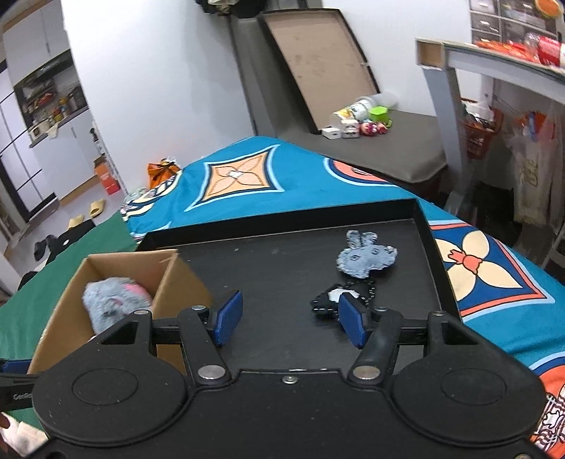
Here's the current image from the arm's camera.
[request] Who's farther from the camera here, the grey bunny plush at (365, 259) or the point at (289, 171)?
[reply] The point at (289, 171)
[request] Is the box at (169, 278) nearer than 9 centimetres to the camera or not? (Y/N)
[reply] N
[request] Check whether the point at (462, 170) lies at a greater depth than the black tray at (282, 265). (Y/N)
[reply] Y
